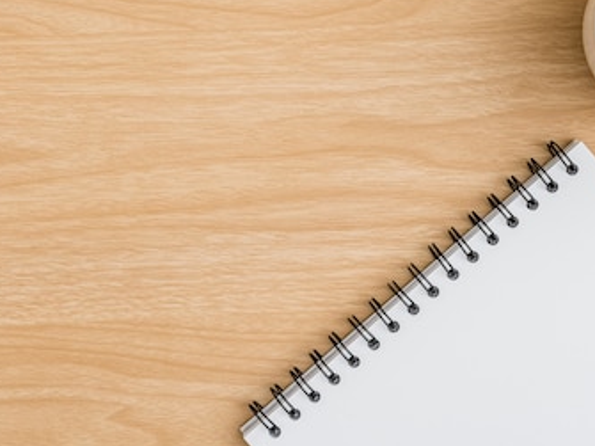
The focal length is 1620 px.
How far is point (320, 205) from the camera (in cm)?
71.9
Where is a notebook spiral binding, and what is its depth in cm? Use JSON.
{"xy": [402, 297], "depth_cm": 71.6}
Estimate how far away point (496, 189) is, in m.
0.720
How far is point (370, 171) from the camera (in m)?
0.719
